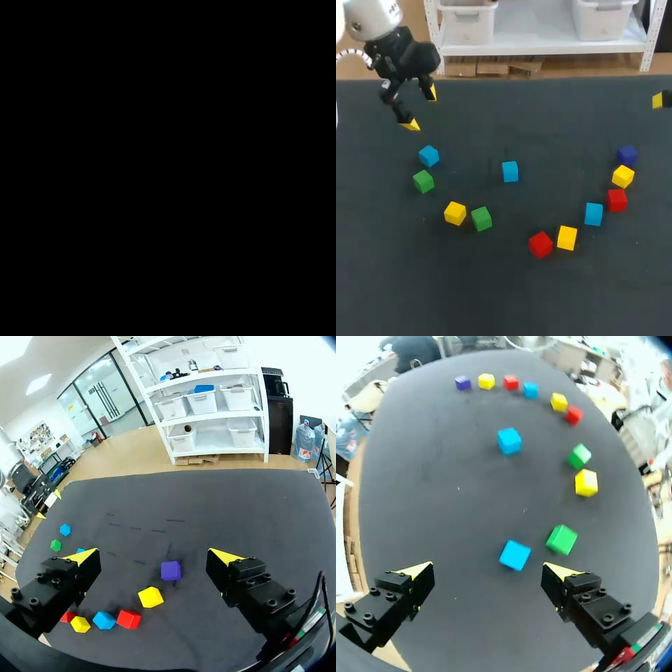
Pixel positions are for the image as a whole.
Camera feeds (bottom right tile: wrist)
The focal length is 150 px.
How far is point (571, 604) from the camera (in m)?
0.057
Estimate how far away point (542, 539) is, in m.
0.212
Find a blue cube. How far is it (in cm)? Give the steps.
Pixel: (514, 555)
Endpoints: (508, 567), (520, 544)
Apparent size = sqrt((520 - 508)^2 + (567 - 544)^2) = 26 px
Actual size: about 3.3 cm
Distance = focal length * actual size / apparent size = 150 * 3.3 / 26 = 19.0 cm
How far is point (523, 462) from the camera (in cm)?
24.2
